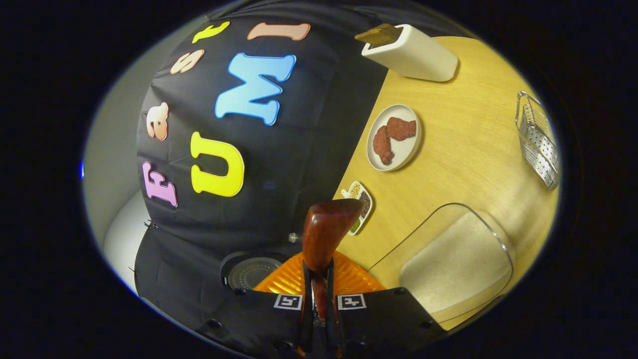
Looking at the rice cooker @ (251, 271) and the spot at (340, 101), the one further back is the spot at (340, 101).
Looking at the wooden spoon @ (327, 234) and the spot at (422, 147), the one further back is the spot at (422, 147).
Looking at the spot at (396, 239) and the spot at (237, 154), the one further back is the spot at (237, 154).
